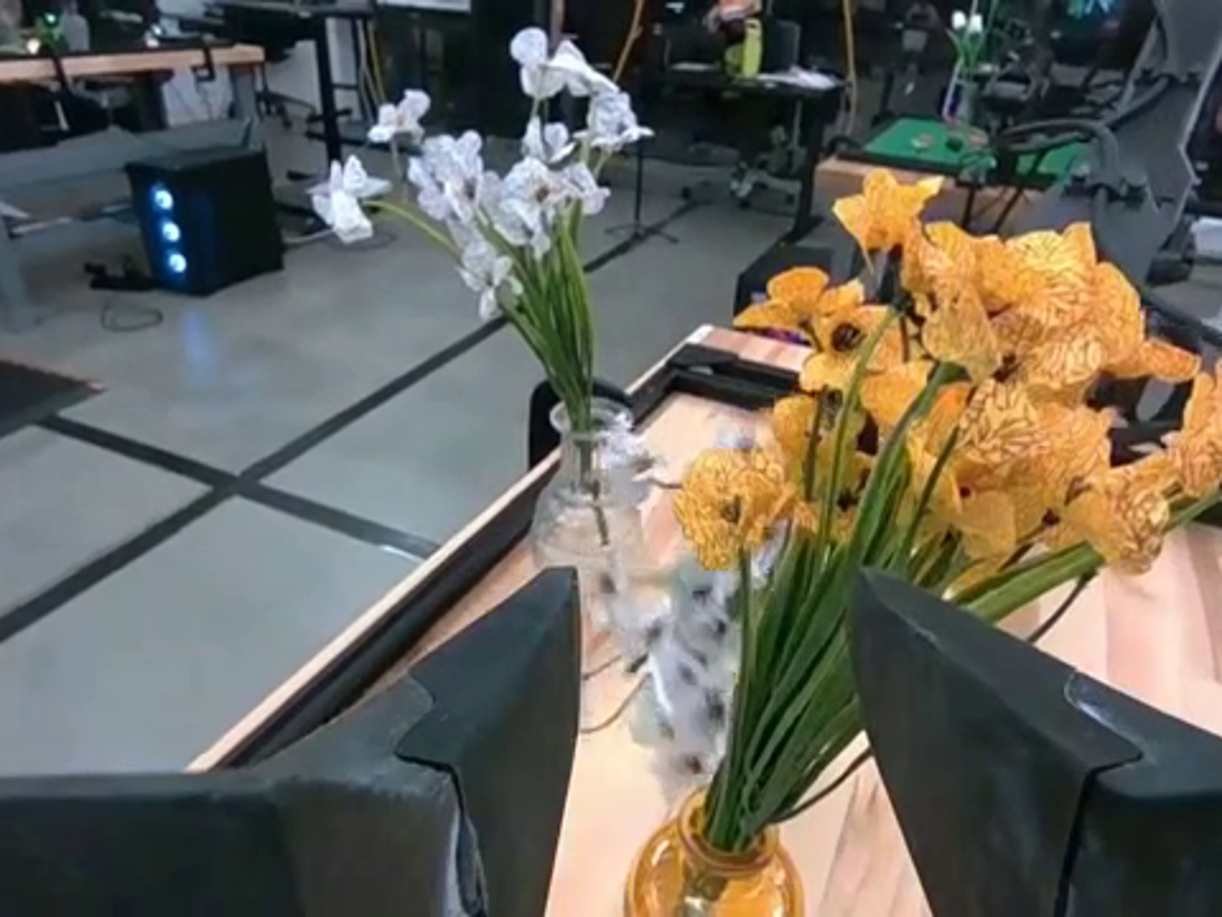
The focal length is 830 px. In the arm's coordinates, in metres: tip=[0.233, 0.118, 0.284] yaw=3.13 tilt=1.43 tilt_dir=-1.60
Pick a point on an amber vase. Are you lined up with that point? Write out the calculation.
Amber vase: at (691, 880)
Going straight down, the gripper lands: below the picture
Gap right in the picture ≈ 0.020 m
Gap up in the picture ≈ 0.090 m
Picture right, in the arm's axes = (cos(yaw), sin(yaw)) = (cos(3.13), sin(3.13)) = (-1.000, 0.012)
Picture up, in the arm's axes = (-sin(yaw), cos(yaw)) = (-0.012, -1.000)
Move = gap right × picture right + gap up × picture up = 0.020 × (-1.000, 0.012) + 0.090 × (-0.012, -1.000) = (-0.021, -0.090) m
Goal = tip + move = (0.233, 0.118) + (-0.021, -0.090) = (0.212, 0.028) m
Length of the move = √((-0.021)² + (-0.090)²) = 0.092 m
Lined up (within 0.02 m)? 0.092 ≥ 0.02, so no
